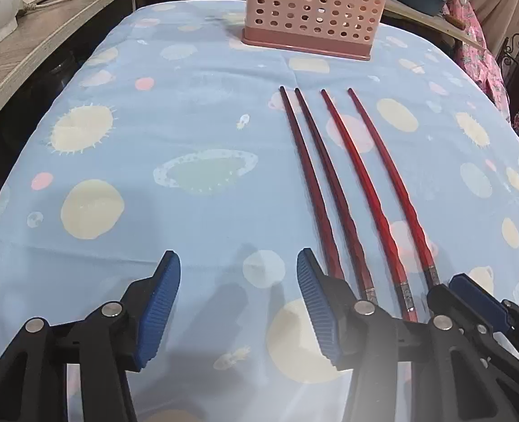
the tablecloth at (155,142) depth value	0.201 m
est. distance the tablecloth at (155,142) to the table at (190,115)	0.042 m
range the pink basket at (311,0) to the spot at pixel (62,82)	0.451 m
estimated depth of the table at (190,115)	0.222 m
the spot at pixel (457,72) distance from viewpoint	0.397 m
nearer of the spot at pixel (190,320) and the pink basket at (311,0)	the spot at pixel (190,320)
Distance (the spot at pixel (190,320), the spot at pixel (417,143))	0.253 m
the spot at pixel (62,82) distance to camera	0.380 m
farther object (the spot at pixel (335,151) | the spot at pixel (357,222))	the spot at pixel (335,151)
